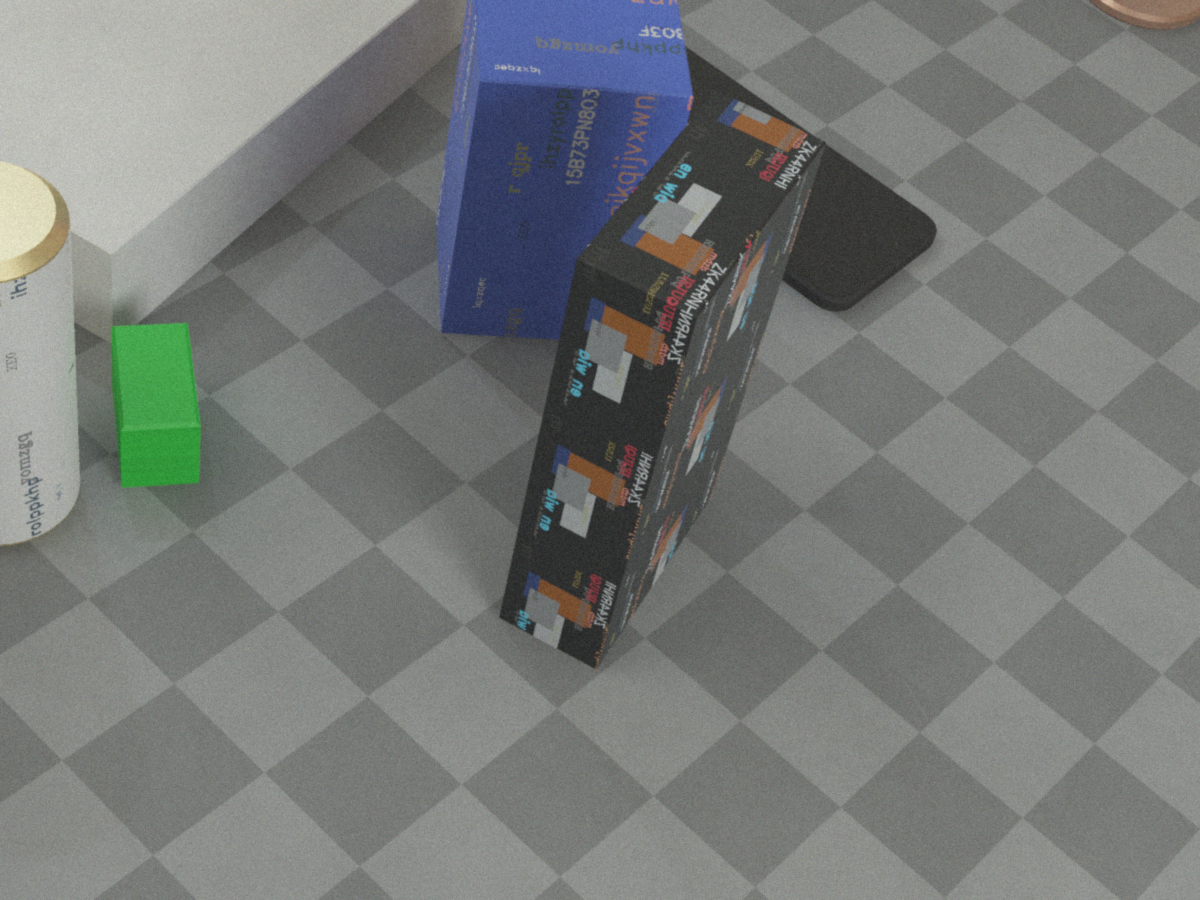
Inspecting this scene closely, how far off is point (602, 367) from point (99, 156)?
0.254m

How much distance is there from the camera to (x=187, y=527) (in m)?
0.728

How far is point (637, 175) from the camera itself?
29.57 inches

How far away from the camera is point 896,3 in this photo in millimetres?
994

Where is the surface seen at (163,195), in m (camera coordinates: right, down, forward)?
(-0.159, -0.093, 0.762)

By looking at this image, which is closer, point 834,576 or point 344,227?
point 834,576

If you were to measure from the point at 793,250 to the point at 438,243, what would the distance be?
0.146m

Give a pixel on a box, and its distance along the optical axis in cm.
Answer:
(548, 148), 73.8 cm

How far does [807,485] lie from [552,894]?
20.3 cm

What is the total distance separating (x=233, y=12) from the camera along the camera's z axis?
83.5cm

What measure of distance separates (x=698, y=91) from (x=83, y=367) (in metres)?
0.303

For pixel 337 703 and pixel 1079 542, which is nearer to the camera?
pixel 337 703

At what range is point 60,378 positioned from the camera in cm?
66.4

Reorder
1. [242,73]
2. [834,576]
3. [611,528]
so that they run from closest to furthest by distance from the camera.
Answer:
[611,528], [834,576], [242,73]

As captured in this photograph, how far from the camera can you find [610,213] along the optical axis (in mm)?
765

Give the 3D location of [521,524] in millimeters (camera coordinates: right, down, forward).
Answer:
(-26, 24, 684)

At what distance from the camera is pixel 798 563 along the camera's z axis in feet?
2.500

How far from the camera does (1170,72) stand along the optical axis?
995mm
